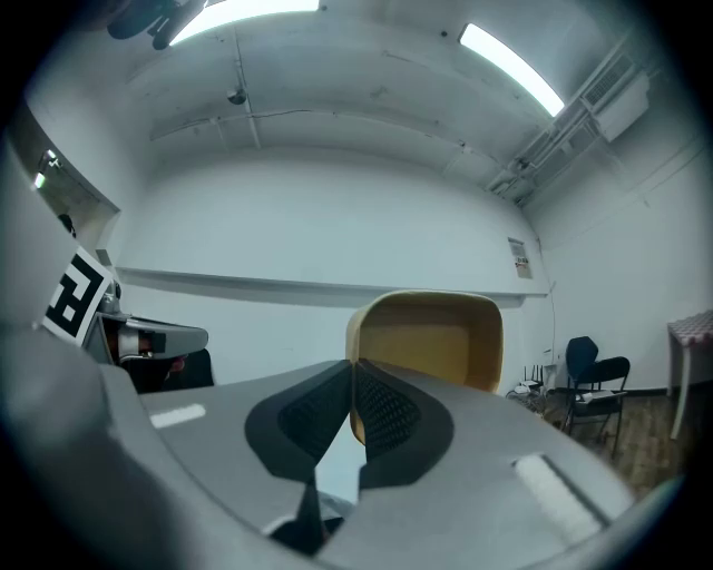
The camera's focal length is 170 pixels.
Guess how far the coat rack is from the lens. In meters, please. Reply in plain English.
I can't tell, because I don't see any coat rack.
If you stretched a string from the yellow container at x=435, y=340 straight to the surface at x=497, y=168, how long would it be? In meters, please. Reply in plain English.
~2.86 meters
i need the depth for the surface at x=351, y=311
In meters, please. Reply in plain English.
Roughly 1.39 meters.
